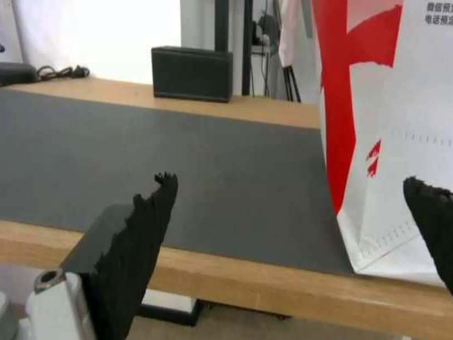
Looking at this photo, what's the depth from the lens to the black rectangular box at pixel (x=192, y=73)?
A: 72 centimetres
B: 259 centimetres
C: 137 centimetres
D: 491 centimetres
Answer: A
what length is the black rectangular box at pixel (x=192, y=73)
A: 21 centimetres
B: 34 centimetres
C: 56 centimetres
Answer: A
